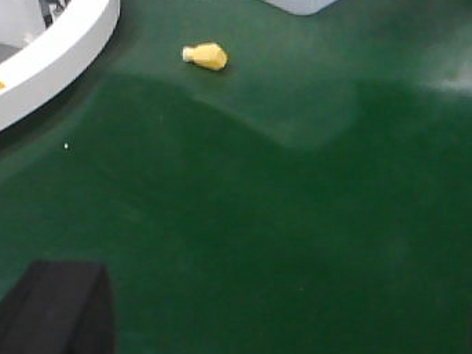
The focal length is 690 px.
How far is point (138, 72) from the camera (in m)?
0.68
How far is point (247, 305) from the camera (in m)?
0.46
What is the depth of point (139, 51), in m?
0.71
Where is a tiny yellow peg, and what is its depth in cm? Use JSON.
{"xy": [208, 57], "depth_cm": 67.7}
